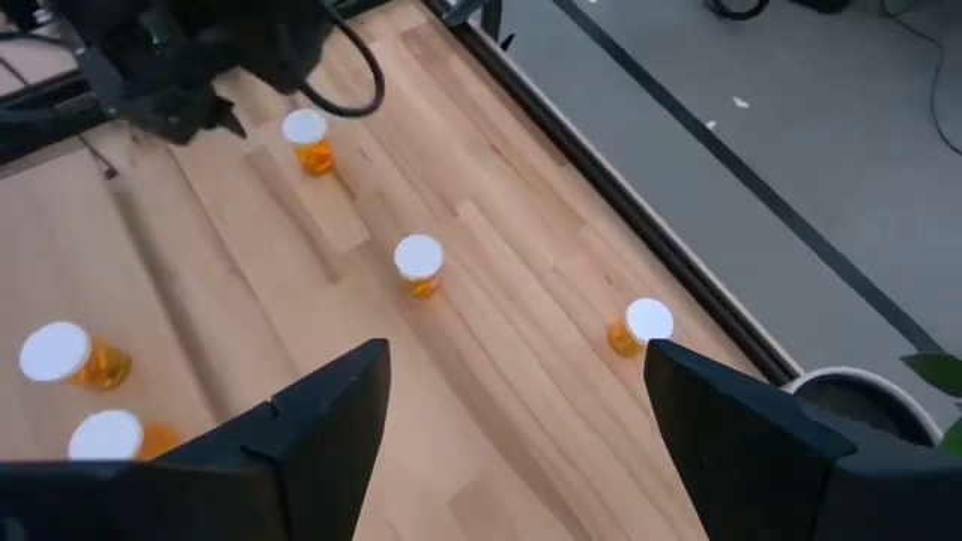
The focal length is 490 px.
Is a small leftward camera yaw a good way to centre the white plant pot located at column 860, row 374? no
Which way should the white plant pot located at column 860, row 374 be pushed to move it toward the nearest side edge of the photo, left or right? right
